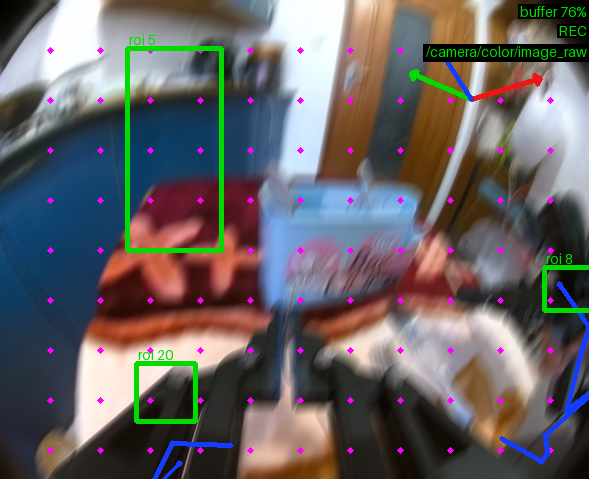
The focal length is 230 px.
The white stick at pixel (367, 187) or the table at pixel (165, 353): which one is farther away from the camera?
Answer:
I think the white stick.
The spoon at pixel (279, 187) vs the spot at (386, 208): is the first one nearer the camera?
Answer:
yep
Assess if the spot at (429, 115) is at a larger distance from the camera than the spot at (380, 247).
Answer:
yep
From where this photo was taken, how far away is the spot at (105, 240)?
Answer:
Roughly 49.3 cm from the viewpoint.
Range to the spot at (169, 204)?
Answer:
Somewhere near 35.3 cm.
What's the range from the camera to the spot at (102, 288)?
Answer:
Around 20.3 cm.
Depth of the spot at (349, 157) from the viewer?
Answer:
Around 135.4 cm.
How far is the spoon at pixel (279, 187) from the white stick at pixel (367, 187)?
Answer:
About 12.5 cm.
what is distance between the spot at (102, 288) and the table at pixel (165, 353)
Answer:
Close to 12.7 cm.
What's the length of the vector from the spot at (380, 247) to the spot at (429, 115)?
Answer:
About 140.9 cm apart.
